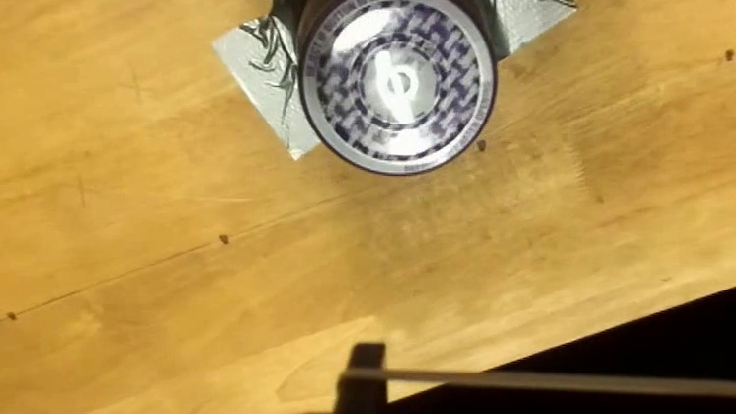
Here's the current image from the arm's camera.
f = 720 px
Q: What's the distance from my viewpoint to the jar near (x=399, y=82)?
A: 24.4 centimeters
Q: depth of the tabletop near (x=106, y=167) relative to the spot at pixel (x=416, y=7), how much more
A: 17.2 centimeters
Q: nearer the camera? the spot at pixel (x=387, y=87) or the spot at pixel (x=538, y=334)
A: The spot at pixel (x=387, y=87)
